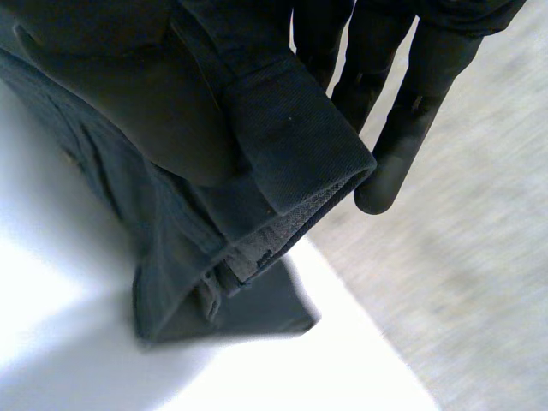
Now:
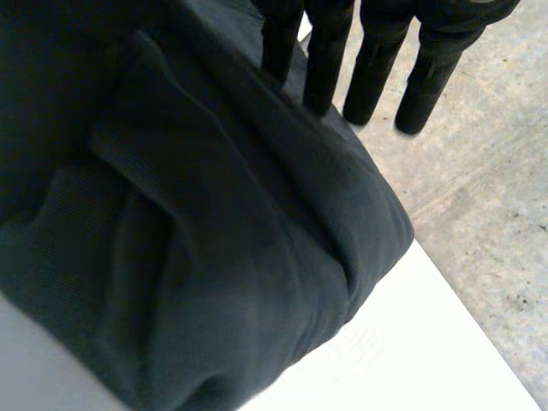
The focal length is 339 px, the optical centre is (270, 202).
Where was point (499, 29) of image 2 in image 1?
out of view
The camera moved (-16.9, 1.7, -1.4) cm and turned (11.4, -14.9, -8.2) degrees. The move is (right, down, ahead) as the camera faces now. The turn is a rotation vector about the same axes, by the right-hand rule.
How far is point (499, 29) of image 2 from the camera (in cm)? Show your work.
In image 1: out of view, so can't triangulate
Depth by eye: about 62.5 cm
